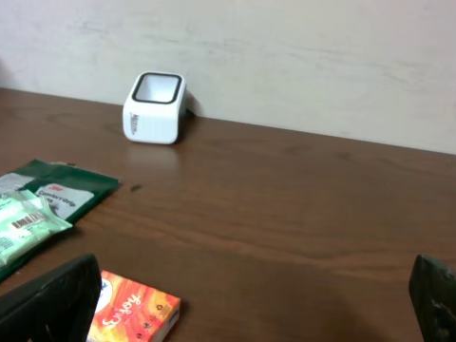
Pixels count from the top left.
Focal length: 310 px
> If this photo were printed on thin paper and viewed through the back against a light, would the red packet at (137, 310) appear to the left or right of the barcode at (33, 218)?
left
> Starting at the barcode and applying the offset to the red packet at (137, 310) twice, on which side of the red packet at (137, 310) do you land, right or left?
right
